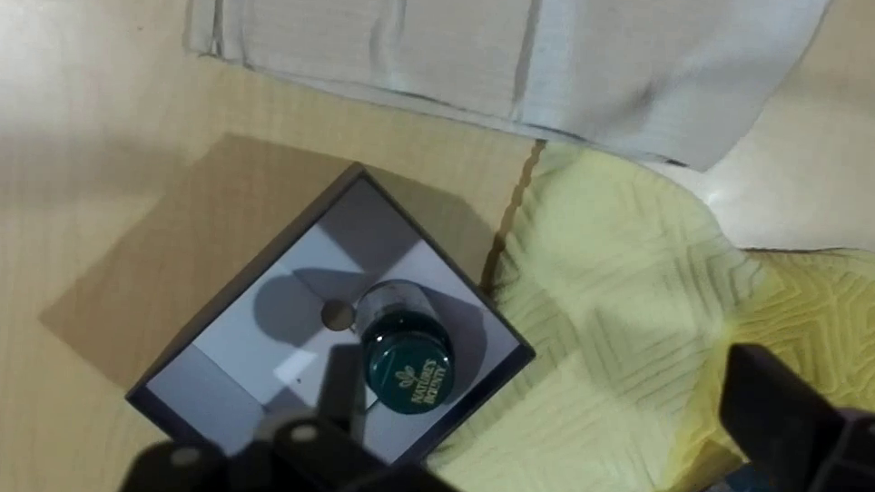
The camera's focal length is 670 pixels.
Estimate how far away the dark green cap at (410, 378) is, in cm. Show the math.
Actual span ≈ 4.0 cm
Edge pixels: (410, 332), (410, 413)
Apparent span = 413 − 332 = 81 px
Distance from the camera = focal length × actual span / apparent span = 670 × 4.0 / 81 = 33.1 cm
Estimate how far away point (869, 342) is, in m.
0.458
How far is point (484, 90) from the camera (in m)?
0.389
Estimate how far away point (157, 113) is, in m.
0.376
